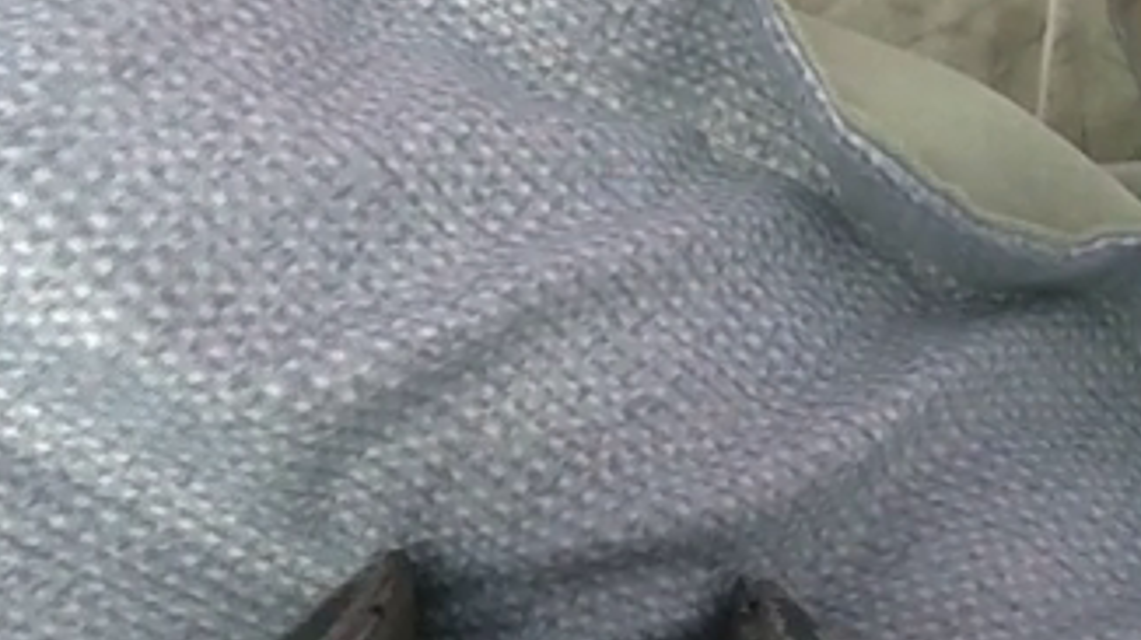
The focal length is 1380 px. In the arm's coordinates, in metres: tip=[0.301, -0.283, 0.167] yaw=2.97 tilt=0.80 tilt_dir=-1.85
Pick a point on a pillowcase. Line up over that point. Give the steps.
Pillowcase: pixel (40, 117)
Where the gripper would land: (574, 601)
Gap right in the picture ≈ -0.055 m
Gap up in the picture ≈ 0.051 m
Picture right, in the arm's axes = (cos(yaw), sin(yaw)) = (cos(2.97), sin(2.97)) = (-0.985, 0.171)
Picture up, in the arm's axes = (-sin(yaw), cos(yaw)) = (-0.171, -0.985)
Move = gap right * picture right + gap up * picture up = -0.055 * (-0.985, 0.171) + 0.051 * (-0.171, -0.985) = (0.045, -0.060) m
Goal = tip + move = (0.301, -0.283) + (0.045, -0.060) = (0.346, -0.343) m
Length of the move = sqrt(0.045^2 + (-0.060)^2) = 0.075 m
Lined up before the move (within 0.02 m)? 0.075 >= 0.02, so no
